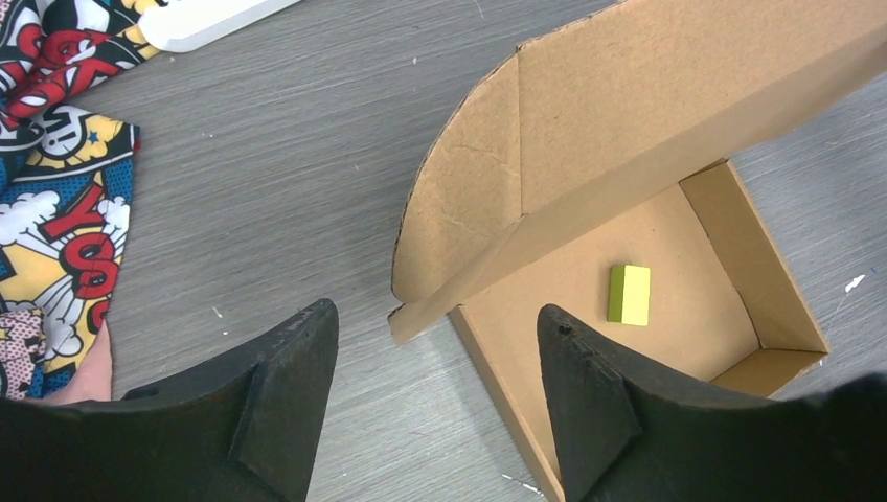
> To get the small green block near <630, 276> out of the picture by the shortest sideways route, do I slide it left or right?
right
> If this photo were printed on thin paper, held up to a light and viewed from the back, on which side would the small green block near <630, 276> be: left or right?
left
